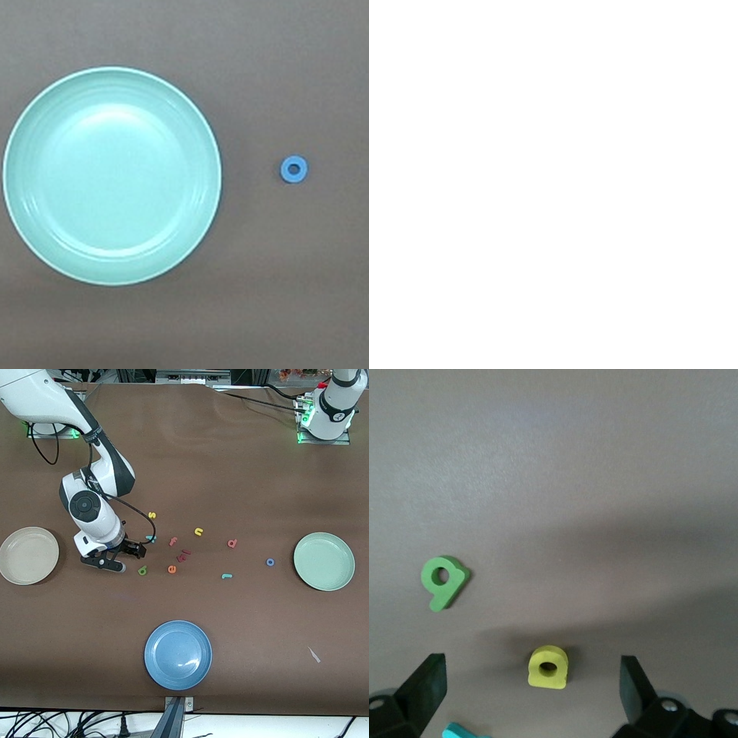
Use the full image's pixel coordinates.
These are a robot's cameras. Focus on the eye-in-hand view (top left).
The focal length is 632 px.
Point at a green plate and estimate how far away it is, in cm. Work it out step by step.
Position in the image: (111, 176)
Opposite edges: (2, 176), (221, 176)
Apparent size = 221 - 2 = 219 px
True size ≈ 19.7 cm
Depth = focal length · true size / apparent size = 632 · 19.7 / 219 = 56.9 cm
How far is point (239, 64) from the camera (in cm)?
57.6
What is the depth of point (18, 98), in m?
0.580
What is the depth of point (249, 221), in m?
0.599
